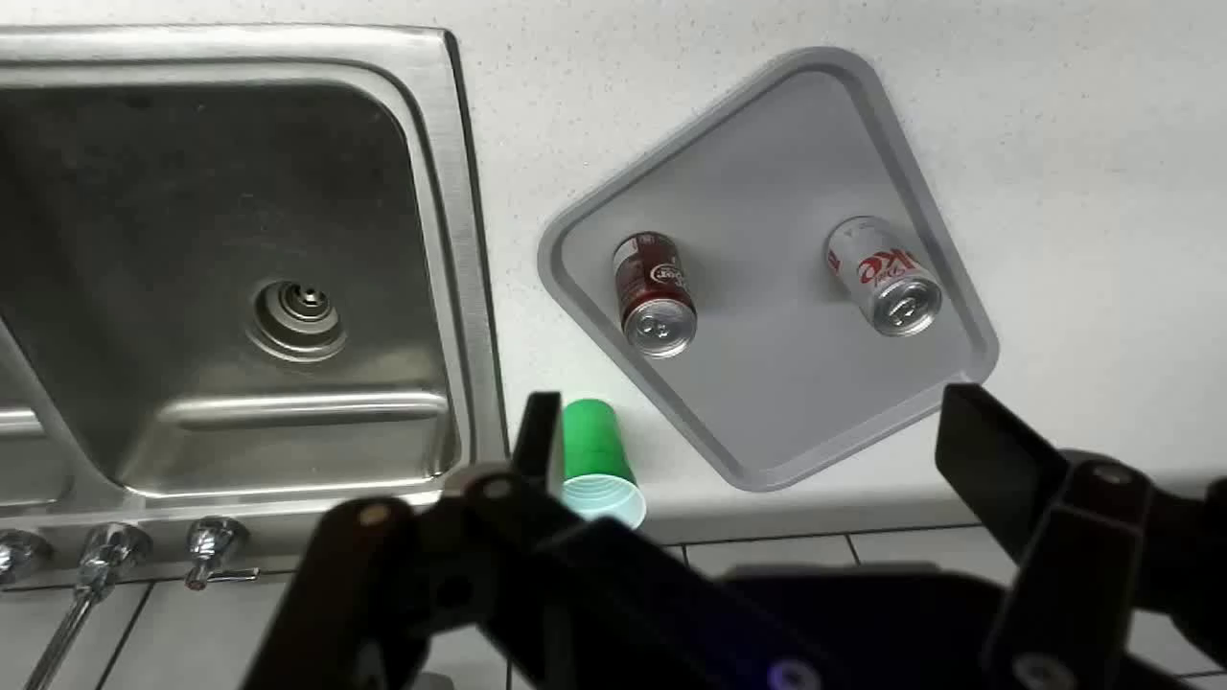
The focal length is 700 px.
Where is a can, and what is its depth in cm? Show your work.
Location: (892, 284)
Edge pixels: (852, 299), (911, 254)
Apparent size = √((911 - 852)² + (299 - 254)²) = 74 px
Physical size ≈ 5.4 cm
Distance = focal length × physical size / apparent size = 700 × 5.4 / 74 = 51.1 cm
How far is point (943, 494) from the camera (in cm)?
82.9
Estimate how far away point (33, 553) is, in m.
0.754
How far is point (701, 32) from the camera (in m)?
0.502
